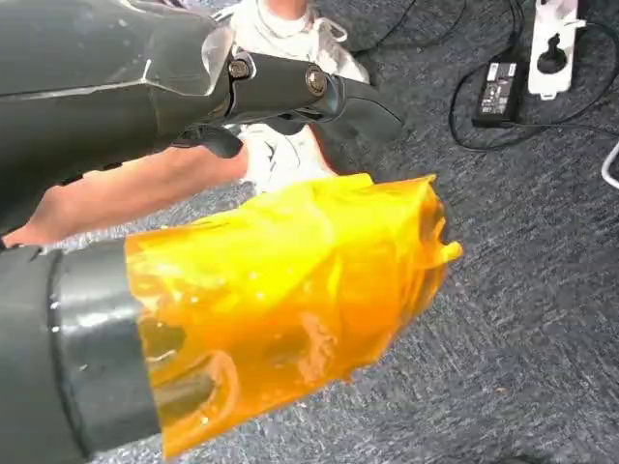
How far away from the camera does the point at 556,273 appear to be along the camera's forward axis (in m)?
0.515

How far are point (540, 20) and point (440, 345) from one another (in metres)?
0.468

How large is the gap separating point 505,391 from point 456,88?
0.443 m

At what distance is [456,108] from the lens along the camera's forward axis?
2.109 ft

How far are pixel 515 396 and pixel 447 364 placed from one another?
0.082m

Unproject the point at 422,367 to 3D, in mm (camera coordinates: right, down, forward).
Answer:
(148, 180, 551)

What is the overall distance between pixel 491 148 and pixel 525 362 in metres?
0.291

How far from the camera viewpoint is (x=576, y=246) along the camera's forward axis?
515 mm

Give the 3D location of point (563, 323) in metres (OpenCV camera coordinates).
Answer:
(0.299, 0.108, 0.497)

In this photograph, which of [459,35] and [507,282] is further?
[459,35]

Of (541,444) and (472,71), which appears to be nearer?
(541,444)

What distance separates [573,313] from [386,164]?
325 millimetres

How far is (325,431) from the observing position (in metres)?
0.582

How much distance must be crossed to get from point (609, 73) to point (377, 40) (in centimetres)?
36.5

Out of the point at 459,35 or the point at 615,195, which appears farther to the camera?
the point at 459,35

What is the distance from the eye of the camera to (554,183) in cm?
54.8

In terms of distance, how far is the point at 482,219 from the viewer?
0.575 metres

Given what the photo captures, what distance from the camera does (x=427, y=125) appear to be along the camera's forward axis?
0.657m

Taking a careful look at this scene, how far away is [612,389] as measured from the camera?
45.9cm

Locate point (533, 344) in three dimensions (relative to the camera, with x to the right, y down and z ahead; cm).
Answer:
(26.8, 13.5, 50.4)

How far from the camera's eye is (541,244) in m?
0.533
